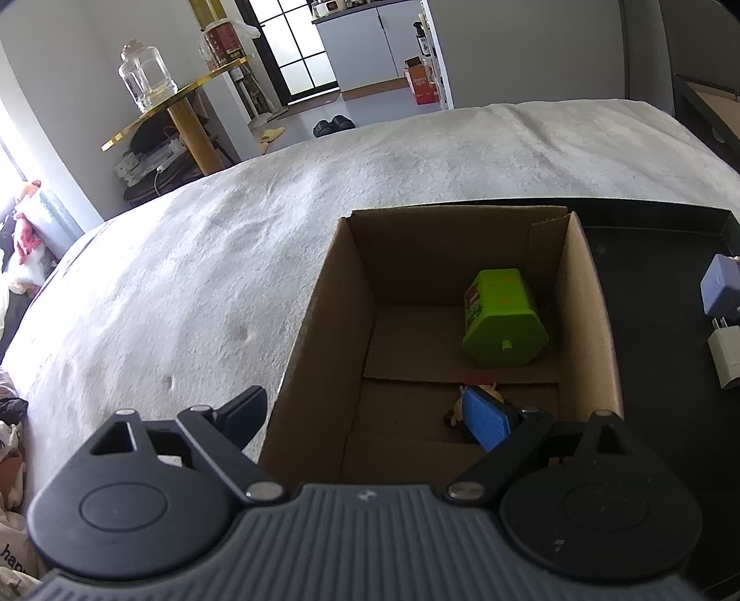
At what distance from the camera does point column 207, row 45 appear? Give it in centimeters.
73.3 cm.
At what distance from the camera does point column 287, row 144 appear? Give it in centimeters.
202.1 cm.
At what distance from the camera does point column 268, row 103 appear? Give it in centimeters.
273.0 cm.
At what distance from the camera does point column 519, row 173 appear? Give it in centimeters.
38.6 cm.
